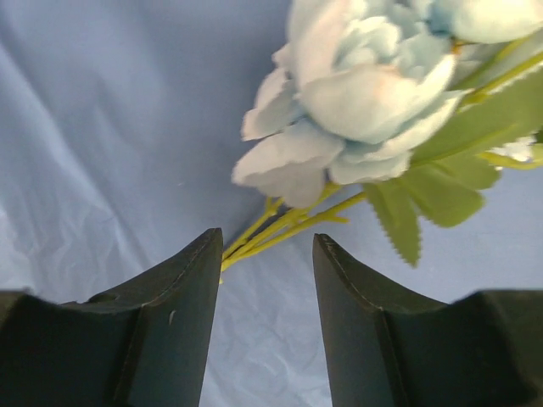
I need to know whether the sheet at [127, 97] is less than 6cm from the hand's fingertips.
no
